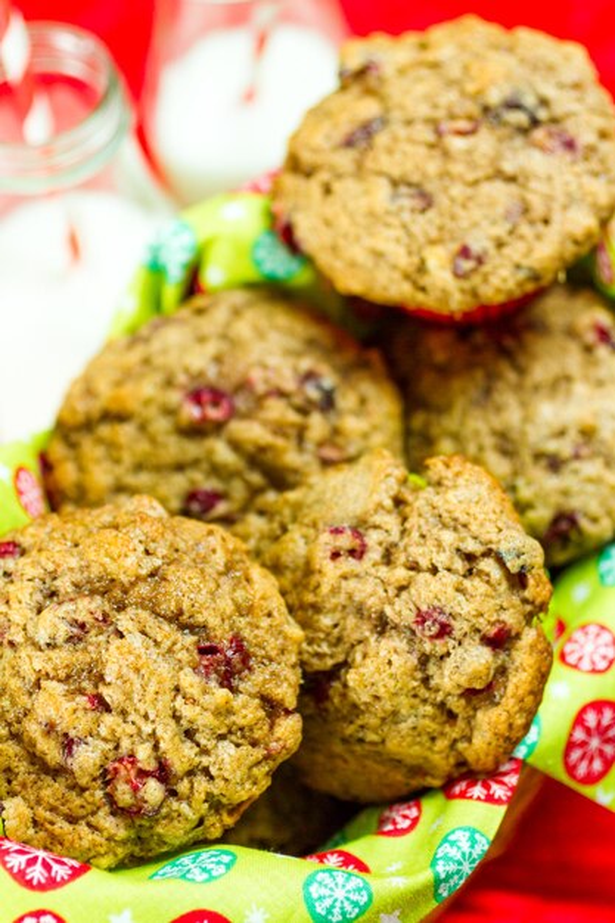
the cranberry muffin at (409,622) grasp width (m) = 0.065
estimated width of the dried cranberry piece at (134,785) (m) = 0.011
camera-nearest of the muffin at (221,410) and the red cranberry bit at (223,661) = red cranberry bit
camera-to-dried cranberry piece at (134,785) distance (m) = 0.320
